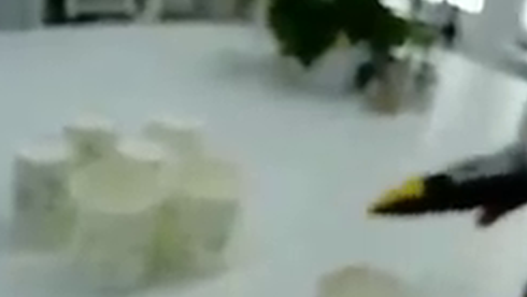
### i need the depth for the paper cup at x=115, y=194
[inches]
About 12.8 inches

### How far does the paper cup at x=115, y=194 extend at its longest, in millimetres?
About 103 millimetres

